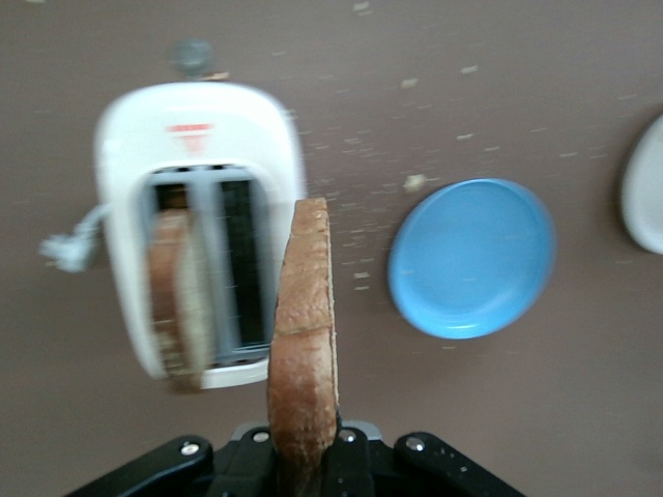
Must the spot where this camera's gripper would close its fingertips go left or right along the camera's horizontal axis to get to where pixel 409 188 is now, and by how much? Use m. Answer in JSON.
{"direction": "right", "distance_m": 0.095}

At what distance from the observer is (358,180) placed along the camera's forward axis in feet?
1.449

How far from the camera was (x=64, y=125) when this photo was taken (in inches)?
14.72

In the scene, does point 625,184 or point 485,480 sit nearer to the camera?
point 485,480

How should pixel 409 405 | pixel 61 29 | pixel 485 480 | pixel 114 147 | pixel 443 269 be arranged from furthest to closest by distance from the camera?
pixel 409 405 > pixel 443 269 > pixel 61 29 > pixel 114 147 > pixel 485 480

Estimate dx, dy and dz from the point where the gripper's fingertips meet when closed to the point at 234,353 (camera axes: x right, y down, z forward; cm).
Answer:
(-6.6, 1.4, 14.1)

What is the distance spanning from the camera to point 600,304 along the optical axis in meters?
0.556

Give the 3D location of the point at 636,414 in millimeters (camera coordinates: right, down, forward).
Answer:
(481, 258, 635)

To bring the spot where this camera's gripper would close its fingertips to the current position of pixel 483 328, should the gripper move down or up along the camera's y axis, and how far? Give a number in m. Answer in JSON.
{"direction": "down", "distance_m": 0.034}

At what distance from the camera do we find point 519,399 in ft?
1.909

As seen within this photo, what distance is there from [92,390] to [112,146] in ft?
1.127

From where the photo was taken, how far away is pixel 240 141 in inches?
10.08

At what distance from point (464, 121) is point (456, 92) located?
0.033 m

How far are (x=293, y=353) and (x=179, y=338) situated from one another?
0.438 feet

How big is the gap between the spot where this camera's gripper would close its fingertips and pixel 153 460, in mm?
70

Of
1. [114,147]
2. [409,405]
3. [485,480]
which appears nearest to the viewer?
[485,480]

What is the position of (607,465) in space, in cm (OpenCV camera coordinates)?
(45.2, 35.3, 66.1)

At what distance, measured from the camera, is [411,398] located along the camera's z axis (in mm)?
546

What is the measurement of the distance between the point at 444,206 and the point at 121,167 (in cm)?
33.4

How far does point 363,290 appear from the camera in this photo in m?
0.483

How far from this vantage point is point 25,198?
38.6cm

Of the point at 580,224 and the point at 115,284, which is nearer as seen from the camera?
the point at 115,284

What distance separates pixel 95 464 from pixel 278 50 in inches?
20.75

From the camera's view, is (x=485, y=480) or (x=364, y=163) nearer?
(x=485, y=480)

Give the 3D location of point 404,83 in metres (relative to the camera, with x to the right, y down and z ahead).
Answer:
(0.073, -0.178, 0.419)

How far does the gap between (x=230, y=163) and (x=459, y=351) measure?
0.410 m

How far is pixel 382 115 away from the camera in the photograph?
0.425 meters
